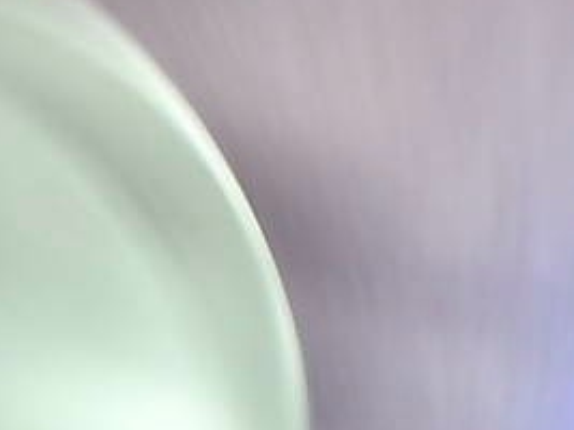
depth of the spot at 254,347 Looks like 207 mm.
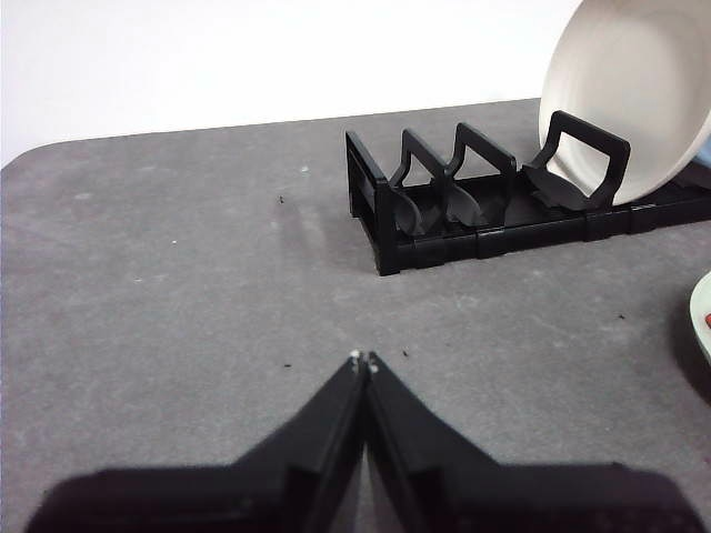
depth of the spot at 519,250 Looks like 406 mm.
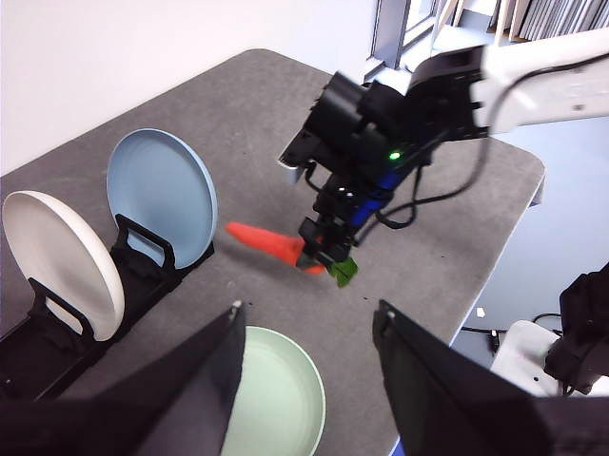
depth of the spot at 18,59 Looks like 699 mm.
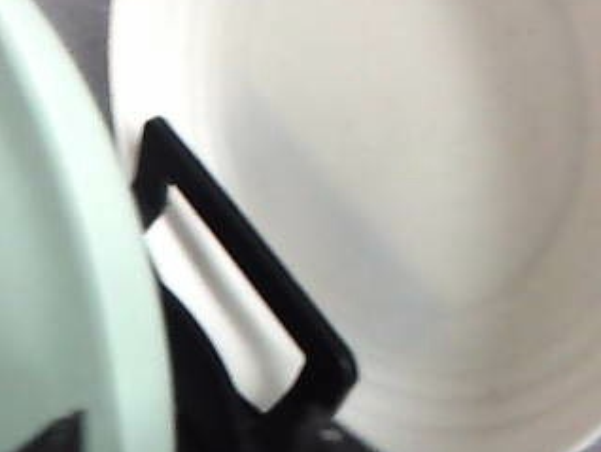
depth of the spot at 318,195 Looks like 275 mm.
